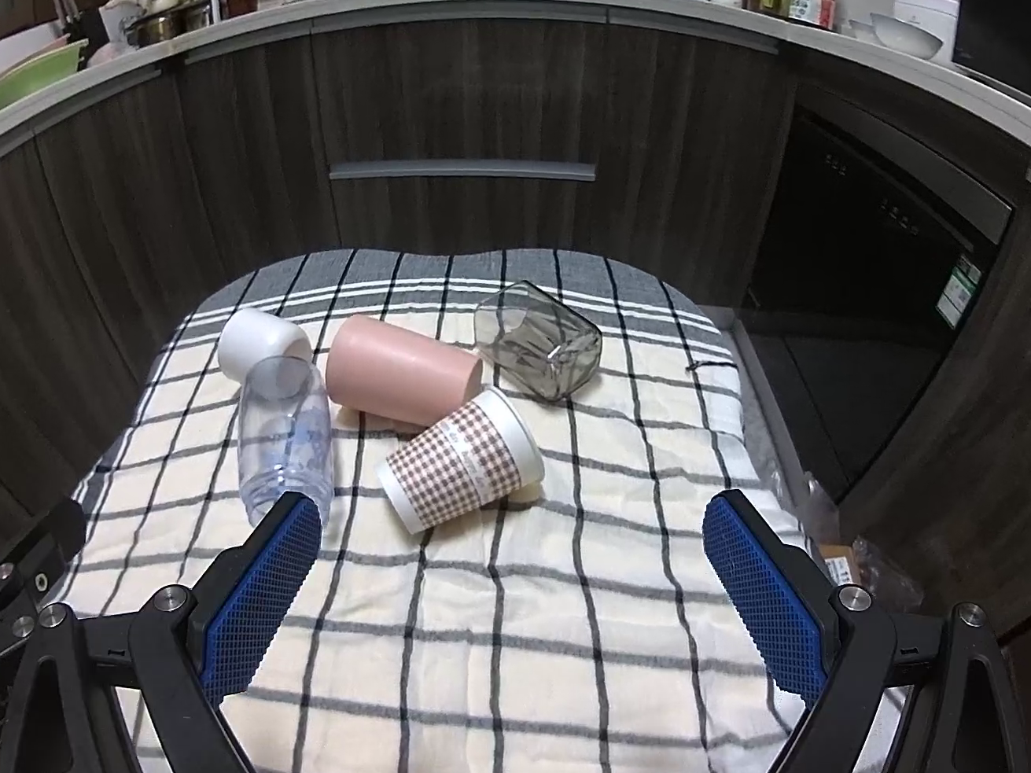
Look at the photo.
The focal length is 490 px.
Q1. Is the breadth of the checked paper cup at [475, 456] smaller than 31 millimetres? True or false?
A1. false

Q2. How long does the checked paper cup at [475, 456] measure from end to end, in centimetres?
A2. 9.4

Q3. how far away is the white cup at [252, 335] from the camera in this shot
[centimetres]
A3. 36.2

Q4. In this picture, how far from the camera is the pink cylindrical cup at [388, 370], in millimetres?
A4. 342

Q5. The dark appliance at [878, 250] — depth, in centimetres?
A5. 56.7

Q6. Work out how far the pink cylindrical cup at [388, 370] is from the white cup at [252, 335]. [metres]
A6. 0.130

